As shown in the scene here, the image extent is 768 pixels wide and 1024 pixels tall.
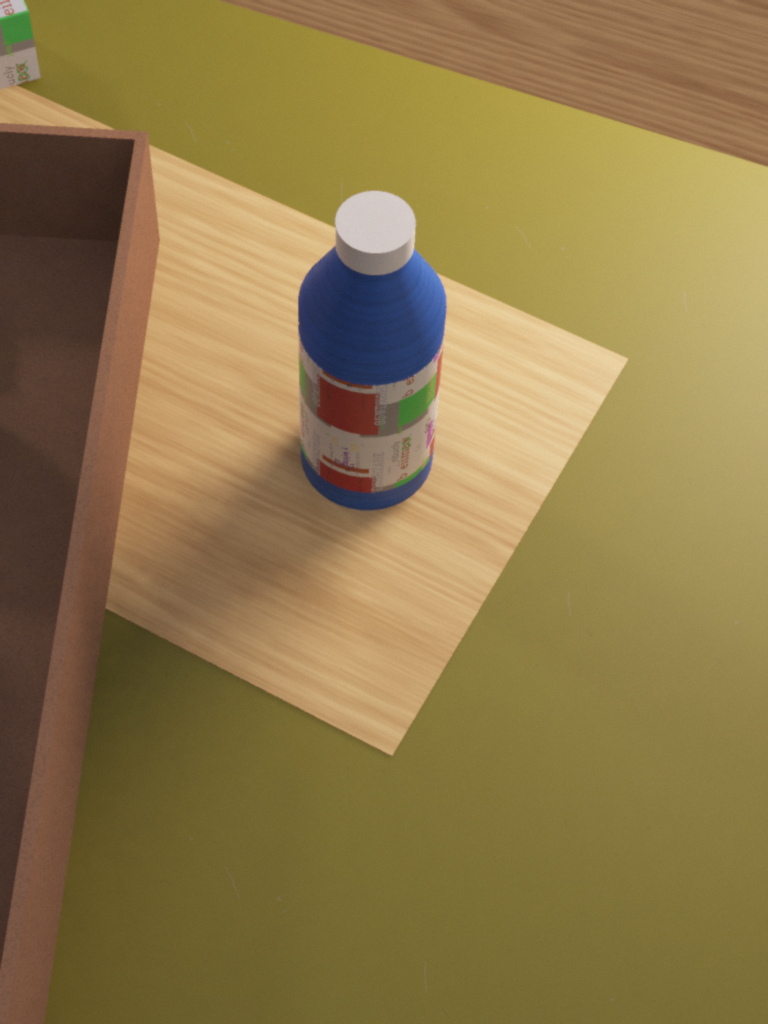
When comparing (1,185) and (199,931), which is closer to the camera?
(199,931)

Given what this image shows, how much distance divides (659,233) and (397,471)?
205mm

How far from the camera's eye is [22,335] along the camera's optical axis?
2.868 feet

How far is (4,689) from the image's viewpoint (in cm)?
78.1

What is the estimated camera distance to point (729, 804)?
0.768 metres

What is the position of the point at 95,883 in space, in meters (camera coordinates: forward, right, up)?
(0.743, -0.113, -0.145)

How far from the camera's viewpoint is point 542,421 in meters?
0.861

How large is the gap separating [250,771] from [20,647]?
11.1 cm

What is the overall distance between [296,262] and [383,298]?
0.187 metres

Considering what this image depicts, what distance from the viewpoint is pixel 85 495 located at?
0.746 m

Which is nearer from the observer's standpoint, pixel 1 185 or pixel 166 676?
pixel 166 676

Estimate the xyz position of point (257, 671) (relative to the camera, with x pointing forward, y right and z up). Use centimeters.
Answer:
(79.2, -5.3, -6.6)

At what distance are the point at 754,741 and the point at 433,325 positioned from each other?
0.217m

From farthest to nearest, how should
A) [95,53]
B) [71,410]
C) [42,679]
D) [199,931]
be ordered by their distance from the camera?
[95,53]
[71,410]
[42,679]
[199,931]

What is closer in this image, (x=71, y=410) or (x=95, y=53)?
(x=71, y=410)

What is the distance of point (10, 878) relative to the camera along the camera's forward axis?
73.9 centimetres

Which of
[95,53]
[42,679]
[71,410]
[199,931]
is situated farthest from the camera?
[95,53]

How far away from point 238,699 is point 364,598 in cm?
7.0

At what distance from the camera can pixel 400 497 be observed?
0.832m

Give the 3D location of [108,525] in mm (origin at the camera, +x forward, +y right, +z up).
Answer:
(800, -116, -6)

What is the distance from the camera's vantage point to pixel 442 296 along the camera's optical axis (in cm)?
75.2

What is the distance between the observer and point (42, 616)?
31.46 inches

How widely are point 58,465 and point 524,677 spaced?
0.738ft
